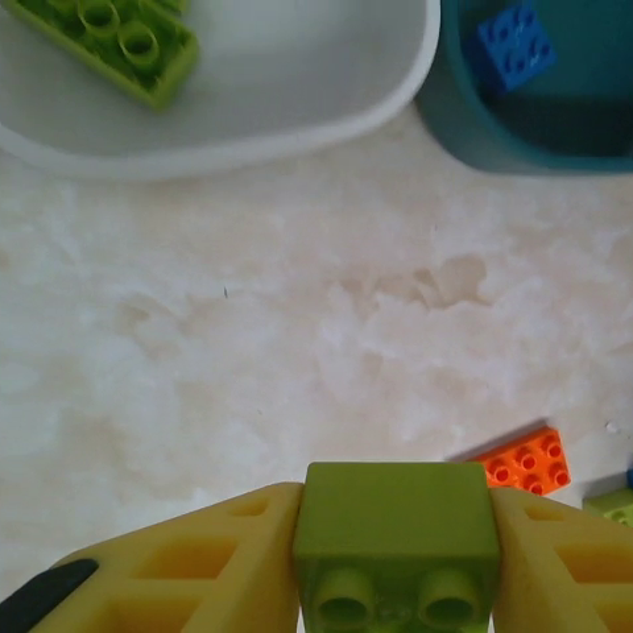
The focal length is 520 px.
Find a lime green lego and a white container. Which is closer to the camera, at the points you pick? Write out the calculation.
Lime green lego: at (396, 528), depth ≈ 8.0 cm
White container: at (311, 91), depth ≈ 23.5 cm
Comparison: 8.0 < 23.5
Closer: lime green lego
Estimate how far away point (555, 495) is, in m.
0.288
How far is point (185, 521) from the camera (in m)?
0.074
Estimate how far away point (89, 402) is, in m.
0.218
